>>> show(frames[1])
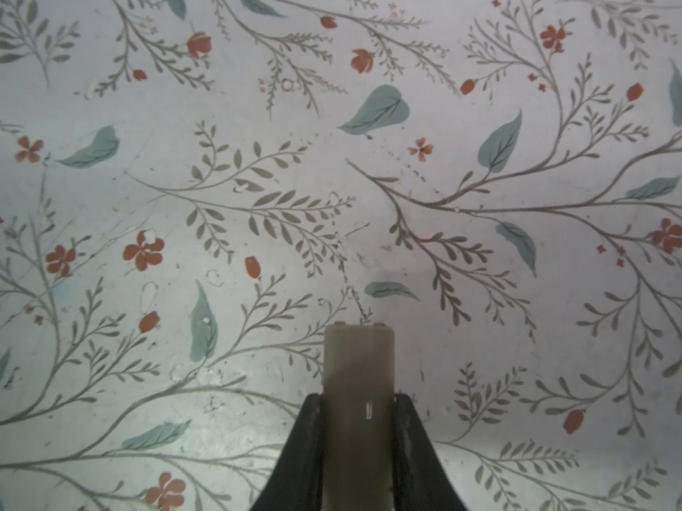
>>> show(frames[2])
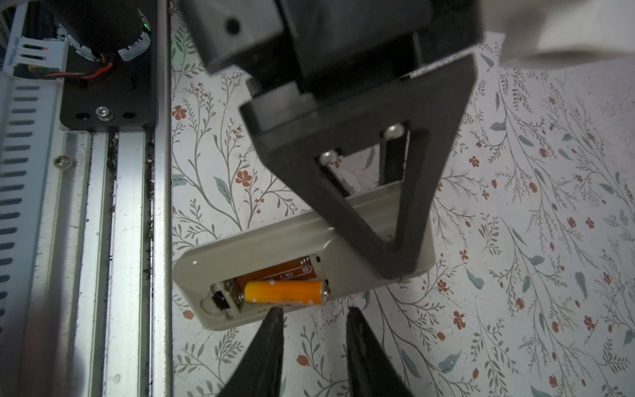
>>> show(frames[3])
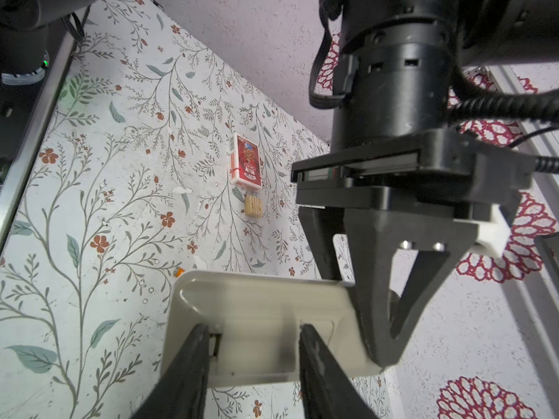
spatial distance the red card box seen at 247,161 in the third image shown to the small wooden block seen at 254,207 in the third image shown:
7.7 cm
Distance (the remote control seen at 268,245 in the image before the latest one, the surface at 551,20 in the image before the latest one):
13.3 cm
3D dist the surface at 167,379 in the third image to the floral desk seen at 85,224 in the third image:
22.2 cm
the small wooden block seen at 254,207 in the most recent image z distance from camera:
39.8 cm
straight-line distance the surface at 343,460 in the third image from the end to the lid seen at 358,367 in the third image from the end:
2.6 cm
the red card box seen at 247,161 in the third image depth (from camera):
40.9 cm
